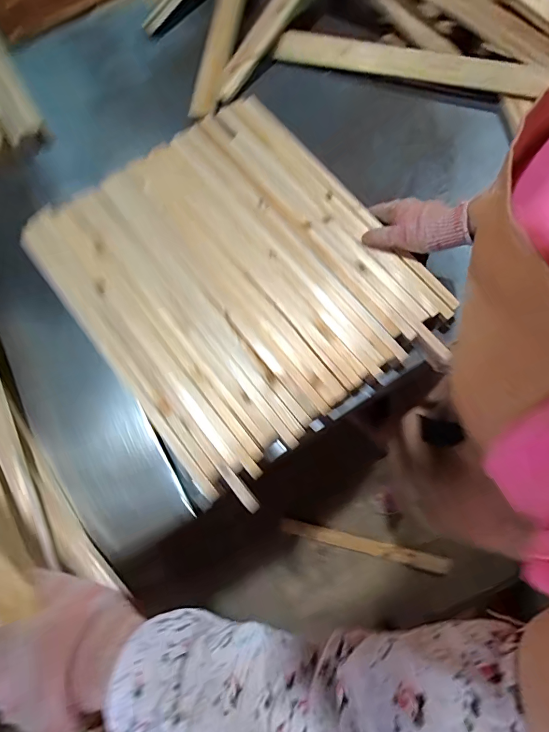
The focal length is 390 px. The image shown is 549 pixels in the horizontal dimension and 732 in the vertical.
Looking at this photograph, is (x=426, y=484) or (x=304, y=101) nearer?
(x=426, y=484)

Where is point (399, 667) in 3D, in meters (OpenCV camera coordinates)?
(0.063, 0.153, 0.195)

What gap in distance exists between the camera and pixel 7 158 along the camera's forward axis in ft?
2.24

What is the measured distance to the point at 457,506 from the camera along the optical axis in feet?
1.68

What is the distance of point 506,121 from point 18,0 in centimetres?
104.2

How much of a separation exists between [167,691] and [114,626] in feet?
0.24

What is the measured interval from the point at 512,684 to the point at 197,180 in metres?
0.63

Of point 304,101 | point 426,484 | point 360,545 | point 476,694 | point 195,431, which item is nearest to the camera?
point 476,694

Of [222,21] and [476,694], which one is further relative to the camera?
[222,21]

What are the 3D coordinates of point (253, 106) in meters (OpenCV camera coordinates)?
(-0.035, -0.428, 0.634)

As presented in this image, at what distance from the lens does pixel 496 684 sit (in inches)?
6.21

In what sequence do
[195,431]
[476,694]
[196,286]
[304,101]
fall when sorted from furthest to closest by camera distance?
[304,101], [196,286], [195,431], [476,694]

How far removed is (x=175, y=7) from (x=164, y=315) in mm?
598

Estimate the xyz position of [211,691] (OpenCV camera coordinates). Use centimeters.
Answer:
(-4.2, 21.8, 25.8)

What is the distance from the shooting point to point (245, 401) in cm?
50.8

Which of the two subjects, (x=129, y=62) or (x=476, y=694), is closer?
(x=476, y=694)

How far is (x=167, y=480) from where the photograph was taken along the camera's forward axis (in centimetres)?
58.3

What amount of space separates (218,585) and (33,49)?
51.32 inches

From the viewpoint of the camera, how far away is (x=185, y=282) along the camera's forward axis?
55.2 centimetres

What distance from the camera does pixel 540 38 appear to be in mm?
612

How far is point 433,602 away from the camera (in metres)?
1.03

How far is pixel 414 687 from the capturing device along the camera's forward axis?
18.3cm

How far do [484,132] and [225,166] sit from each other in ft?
1.41
